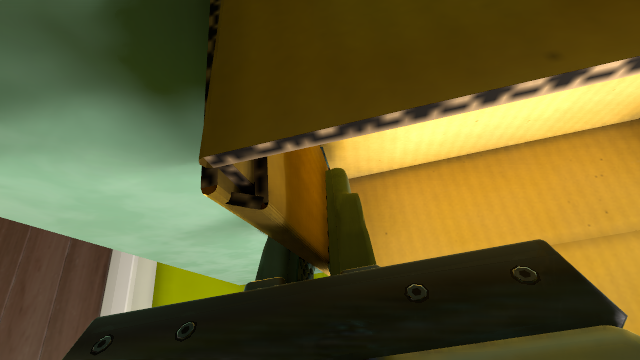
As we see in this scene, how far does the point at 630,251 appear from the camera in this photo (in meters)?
0.157

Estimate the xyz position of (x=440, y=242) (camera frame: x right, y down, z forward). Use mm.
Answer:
(76, 40, 175)

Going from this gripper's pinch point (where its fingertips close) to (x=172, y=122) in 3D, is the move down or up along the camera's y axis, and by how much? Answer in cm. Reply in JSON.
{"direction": "up", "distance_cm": 3.1}

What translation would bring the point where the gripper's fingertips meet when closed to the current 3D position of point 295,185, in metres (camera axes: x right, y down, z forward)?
(-0.006, -0.003, -0.090)

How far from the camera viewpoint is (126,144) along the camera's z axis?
13.6 cm

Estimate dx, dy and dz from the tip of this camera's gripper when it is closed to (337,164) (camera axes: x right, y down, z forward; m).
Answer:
(0.011, -0.014, 0.025)

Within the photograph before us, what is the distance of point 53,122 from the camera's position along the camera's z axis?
11.7 centimetres

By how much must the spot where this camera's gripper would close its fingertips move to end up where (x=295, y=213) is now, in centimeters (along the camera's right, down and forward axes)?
(-0.5, 0.3, -9.5)

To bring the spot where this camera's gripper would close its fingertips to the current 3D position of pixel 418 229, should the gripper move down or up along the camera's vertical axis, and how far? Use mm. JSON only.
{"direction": "down", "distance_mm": 28}

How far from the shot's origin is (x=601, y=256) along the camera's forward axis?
159 mm

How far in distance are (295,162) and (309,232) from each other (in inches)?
0.70

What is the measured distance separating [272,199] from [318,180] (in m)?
0.066

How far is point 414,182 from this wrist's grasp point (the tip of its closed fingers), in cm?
7.5

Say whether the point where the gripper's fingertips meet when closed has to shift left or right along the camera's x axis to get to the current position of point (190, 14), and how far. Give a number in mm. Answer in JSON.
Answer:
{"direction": "left", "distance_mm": 40}

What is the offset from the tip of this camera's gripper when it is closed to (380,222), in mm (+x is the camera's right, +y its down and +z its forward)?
(41, 24, 33)

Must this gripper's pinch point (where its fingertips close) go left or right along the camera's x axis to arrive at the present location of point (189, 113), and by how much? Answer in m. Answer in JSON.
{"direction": "left", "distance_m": 0.058}

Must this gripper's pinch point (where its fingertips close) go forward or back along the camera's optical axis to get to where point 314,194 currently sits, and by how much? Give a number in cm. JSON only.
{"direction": "back", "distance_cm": 6.3}

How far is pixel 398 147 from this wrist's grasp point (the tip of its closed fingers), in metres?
0.056

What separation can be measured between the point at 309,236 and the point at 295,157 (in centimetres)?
2.0

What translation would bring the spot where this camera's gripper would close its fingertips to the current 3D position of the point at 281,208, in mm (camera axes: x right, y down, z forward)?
(-7, 1, -105)
